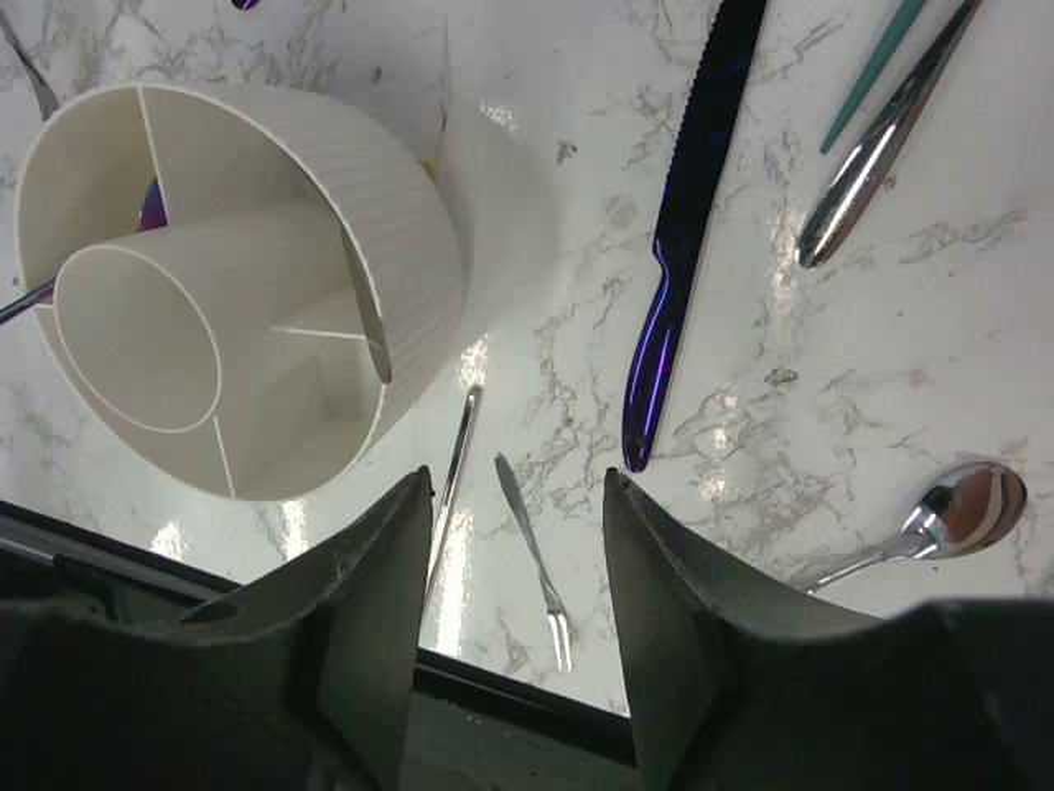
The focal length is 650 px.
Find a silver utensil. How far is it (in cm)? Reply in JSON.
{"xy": [554, 608], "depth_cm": 35.6}
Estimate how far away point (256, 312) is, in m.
0.206
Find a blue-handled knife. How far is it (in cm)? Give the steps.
Location: (712, 114)
Edges: (657, 224), (703, 236)
Size in the image = sqrt((703 - 657)^2 + (236 - 224)^2) = 48 px
Real size: about 1.8 cm
Depth = focal length * real size / size in the image = 650 * 1.8 / 48 = 24.4 cm
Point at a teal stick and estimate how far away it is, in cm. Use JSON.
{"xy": [853, 102], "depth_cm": 21.9}
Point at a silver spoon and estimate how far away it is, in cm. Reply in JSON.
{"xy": [972, 506], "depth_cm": 26.4}
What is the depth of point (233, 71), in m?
0.280
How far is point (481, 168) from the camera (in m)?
0.267
